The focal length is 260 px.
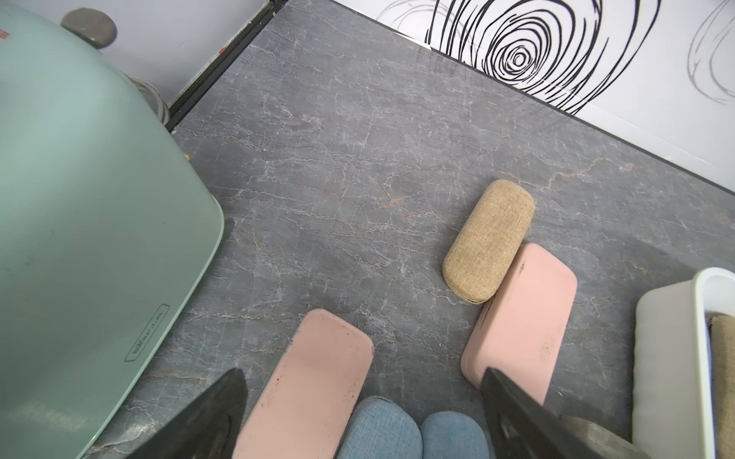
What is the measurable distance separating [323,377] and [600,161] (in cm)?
50.8

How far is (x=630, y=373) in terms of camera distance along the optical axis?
0.291 metres

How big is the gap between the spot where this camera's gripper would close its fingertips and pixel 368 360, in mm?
132

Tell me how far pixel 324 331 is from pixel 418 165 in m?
0.226

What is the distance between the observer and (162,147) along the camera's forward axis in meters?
0.157

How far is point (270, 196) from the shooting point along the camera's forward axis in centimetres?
28.4

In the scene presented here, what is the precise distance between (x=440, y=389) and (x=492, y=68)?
1.632ft

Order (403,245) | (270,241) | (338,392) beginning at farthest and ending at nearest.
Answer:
(403,245) > (270,241) > (338,392)

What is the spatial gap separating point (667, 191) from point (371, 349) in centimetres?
54.6

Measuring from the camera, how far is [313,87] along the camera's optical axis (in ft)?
1.156

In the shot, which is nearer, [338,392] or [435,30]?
[338,392]

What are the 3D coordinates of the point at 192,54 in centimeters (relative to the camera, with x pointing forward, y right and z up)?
(35.1, -23.6, 22.8)

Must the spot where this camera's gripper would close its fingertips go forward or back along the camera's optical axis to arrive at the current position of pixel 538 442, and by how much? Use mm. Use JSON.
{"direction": "back", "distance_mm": 30}

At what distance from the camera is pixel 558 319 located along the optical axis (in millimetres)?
262

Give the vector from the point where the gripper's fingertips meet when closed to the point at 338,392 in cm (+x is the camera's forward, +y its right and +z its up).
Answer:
(10.9, -2.1, -6.9)

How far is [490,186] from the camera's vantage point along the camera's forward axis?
1.044 feet

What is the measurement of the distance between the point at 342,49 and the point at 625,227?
0.484 m

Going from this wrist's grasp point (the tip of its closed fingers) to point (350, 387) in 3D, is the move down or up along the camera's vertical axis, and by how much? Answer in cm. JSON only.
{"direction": "down", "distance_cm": 6.7}

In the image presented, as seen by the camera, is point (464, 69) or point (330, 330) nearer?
point (330, 330)

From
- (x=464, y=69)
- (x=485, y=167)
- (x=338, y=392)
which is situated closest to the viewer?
(x=338, y=392)

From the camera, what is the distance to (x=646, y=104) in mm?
429

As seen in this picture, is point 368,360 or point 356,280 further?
point 356,280

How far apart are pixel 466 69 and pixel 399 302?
15.22 inches

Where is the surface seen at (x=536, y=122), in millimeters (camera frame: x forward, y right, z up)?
(416, 278, 165)

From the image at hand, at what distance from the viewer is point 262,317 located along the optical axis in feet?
0.787

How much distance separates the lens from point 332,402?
202 mm

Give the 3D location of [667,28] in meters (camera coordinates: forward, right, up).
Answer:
(0.357, 0.420, 0.266)
